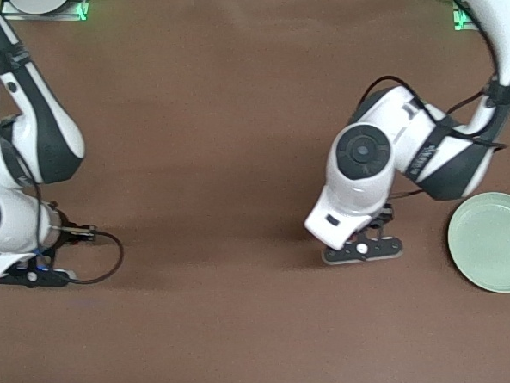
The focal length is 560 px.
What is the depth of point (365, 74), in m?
1.209
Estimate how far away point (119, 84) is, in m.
1.199
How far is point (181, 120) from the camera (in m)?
1.178
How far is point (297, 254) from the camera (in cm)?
108.4
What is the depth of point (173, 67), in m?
1.217
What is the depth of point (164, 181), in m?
1.133
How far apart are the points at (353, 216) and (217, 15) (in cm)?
67.6
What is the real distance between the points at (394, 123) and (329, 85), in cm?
52.2
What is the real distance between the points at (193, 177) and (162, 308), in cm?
26.9
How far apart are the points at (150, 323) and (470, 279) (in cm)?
60.3
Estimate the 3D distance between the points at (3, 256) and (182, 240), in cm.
34.6
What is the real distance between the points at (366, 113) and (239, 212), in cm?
43.7
